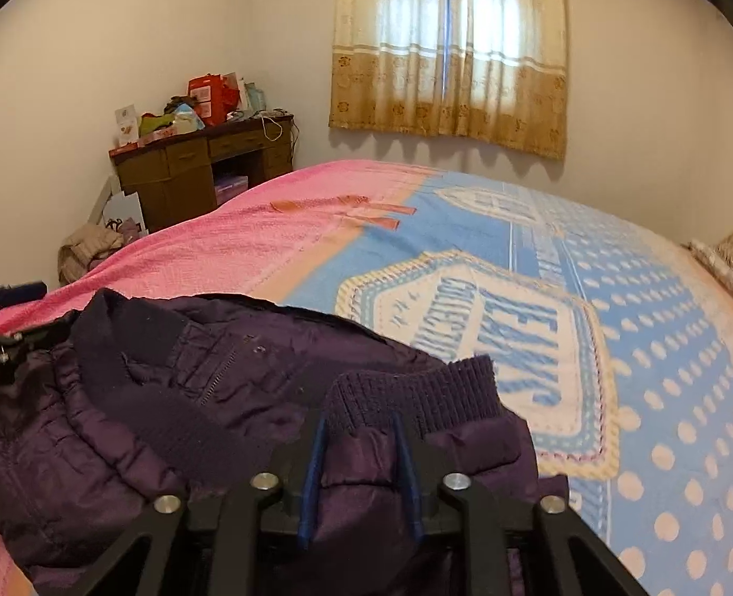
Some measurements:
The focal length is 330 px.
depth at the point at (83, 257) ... 113 cm.
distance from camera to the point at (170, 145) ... 122 cm.
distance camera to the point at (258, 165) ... 192 cm.
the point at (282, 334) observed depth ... 27 cm.
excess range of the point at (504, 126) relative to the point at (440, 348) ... 124 cm.
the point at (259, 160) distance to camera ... 190 cm.
